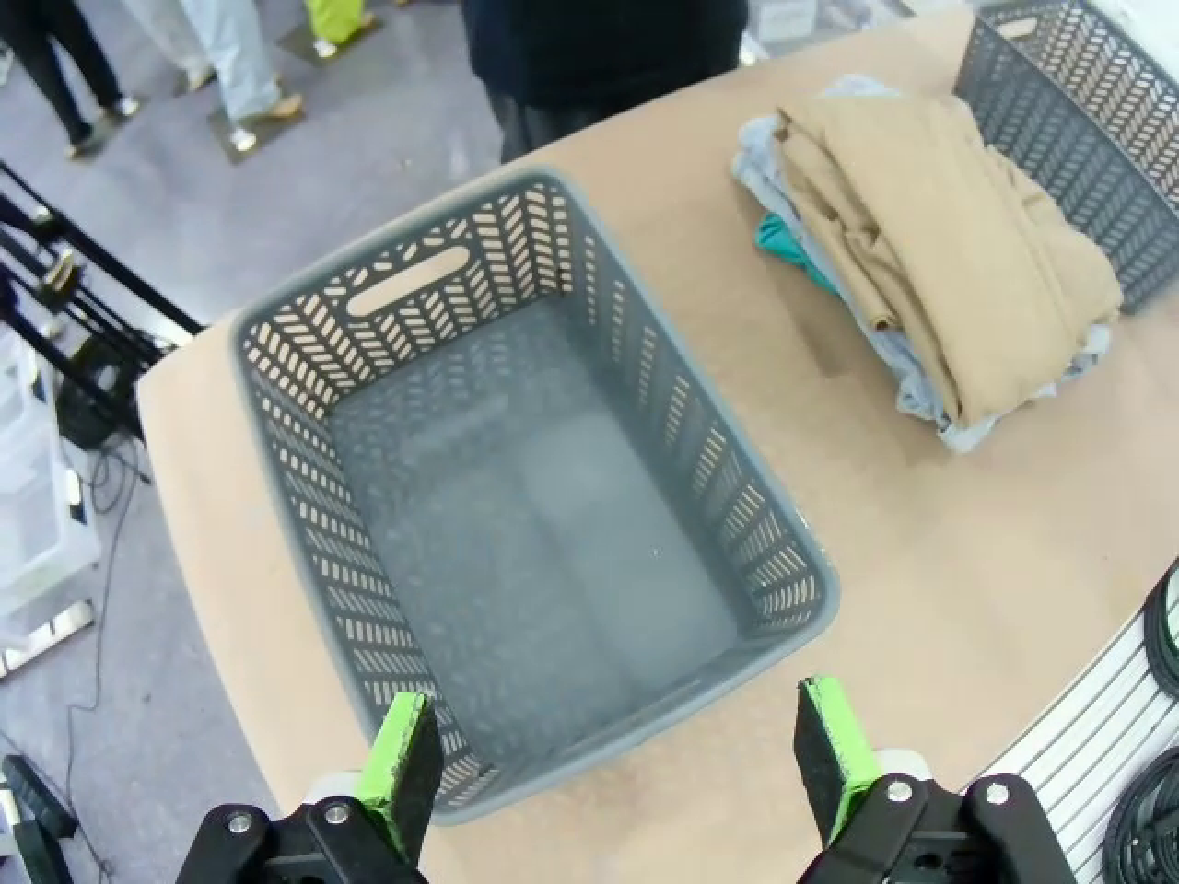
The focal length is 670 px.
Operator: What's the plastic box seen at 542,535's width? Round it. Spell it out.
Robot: Twenty-two centimetres
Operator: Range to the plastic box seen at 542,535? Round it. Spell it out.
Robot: Forty-three centimetres
